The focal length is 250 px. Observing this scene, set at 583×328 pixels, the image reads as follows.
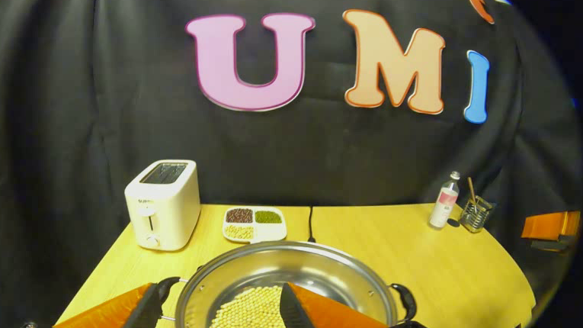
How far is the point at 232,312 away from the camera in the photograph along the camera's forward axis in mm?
260

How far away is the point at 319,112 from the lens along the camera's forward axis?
605 millimetres

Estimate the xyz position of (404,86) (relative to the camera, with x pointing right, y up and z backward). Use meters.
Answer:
(0.324, 0.238, -0.590)

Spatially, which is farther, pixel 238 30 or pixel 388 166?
pixel 388 166

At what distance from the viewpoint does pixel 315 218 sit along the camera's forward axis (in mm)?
627

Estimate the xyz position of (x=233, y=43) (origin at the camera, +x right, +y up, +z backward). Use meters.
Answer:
(-0.117, 0.336, -0.514)

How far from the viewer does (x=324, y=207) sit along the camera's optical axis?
0.690 m

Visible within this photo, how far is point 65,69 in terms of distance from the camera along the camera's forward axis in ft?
1.249

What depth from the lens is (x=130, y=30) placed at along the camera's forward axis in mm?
452

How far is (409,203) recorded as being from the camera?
2.461ft

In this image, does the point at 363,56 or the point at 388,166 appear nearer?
the point at 363,56

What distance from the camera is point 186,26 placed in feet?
1.581

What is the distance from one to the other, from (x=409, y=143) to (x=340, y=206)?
0.299 m

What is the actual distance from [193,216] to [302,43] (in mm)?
541

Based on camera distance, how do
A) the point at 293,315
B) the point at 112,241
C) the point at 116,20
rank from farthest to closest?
the point at 112,241 > the point at 116,20 > the point at 293,315

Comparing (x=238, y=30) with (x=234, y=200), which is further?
(x=234, y=200)

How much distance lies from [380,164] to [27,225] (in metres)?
0.942

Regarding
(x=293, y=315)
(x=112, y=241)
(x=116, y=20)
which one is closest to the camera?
(x=293, y=315)

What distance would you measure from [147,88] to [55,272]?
2.065ft

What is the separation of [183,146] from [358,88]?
0.487 meters

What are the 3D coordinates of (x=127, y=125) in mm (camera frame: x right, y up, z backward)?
(-427, 129, -536)

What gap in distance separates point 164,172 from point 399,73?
0.665 m

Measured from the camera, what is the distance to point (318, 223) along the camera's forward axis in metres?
0.602
